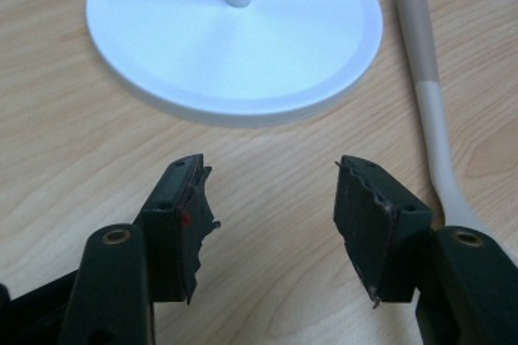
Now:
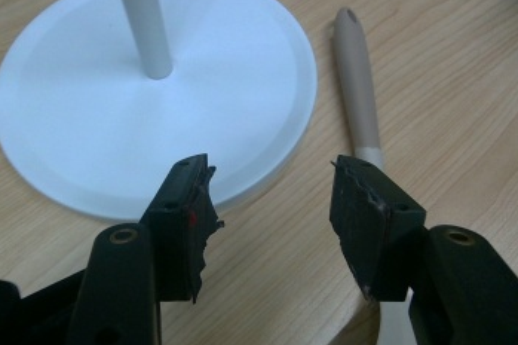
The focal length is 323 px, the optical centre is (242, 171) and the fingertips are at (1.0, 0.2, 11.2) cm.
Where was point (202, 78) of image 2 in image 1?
[277, 12]
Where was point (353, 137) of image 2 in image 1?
[416, 74]
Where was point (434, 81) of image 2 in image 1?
[486, 43]
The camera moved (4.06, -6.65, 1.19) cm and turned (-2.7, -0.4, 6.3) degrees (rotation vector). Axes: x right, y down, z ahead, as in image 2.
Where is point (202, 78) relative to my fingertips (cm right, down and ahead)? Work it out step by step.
In image 1: (277, 12)
Lens distortion: small
Without the rotation = (277, 12) rotated by (2.7, 0.4, -6.3) degrees = (261, -11)
Disparity in y = -11 − 78 = -89 px
Pixels from centre = -11 − 171 = -182 px
Depth = (focal length × move down − pixels from centre × move ahead) / disparity = (323 × (-6.65) − (-182) × 1.19) / (-89) = (-2147.95 − (-216.58)) / (-89) = -1931.37 / (-89) = 21.7 cm
Right of the camera = (x − centre x) × depth / focal length = (202 − 242) × 21.7 / 323 = -2.7 cm
Down from the camera = (y − centre y) × depth / focal length = (78 − 171) × 21.7 / 323 = -6.2 cm
From the fingertips = (right, down, depth) − fingertips = (-2.7, -6.2, 21.7) − (1.0, 0.2, 11.2) = (-3.7, -6.4, 10.5) cm
Between the fingers? no
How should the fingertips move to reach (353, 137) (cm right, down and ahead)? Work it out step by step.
In image 1: (416, 74)
Lens distortion: small
Without the rotation = (416, 74) rotated by (2.7, 0.4, -6.3) degrees = (409, 38)
Disparity in y = 38 − 137 = -99 px
Pixels from centre = 38 − 171 = -133 px
Depth = (focal length × move down − pixels from centre × move ahead) / disparity = (323 × (-6.65) − (-133) × 1.19) / (-99) = (-2147.95 − (-158.27)) / (-99) = -1989.68 / (-99) = 20.1 cm
Right of the camera = (x − centre x) × depth / focal length = (353 − 242) × 20.1 / 323 = 6.9 cm
Down from the camera = (y − centre y) × depth / focal length = (137 − 171) × 20.1 / 323 = -2.1 cm
From the fingertips = (right, down, depth) − fingertips = (6.9, -2.1, 20.1) − (1.0, 0.2, 11.2) = (5.9, -2.3, 8.9) cm
Between the fingers? no
